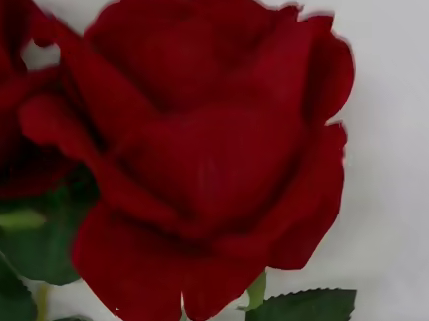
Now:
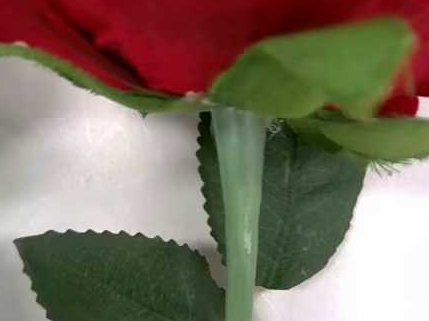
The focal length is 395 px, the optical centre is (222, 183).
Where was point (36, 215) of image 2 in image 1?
out of view
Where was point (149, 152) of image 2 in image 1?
out of view
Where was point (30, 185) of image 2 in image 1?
out of view
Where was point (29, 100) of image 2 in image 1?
out of view
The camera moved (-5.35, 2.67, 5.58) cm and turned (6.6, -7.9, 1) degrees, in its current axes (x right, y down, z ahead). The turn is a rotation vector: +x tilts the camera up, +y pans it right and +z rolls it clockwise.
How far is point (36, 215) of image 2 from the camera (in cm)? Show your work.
Same point in image 1: out of view, so can't triangulate
Depth by eye ≈ 10.5 cm
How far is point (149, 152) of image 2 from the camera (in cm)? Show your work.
Same point in image 1: out of view, so can't triangulate
Depth by eye ≈ 10.0 cm
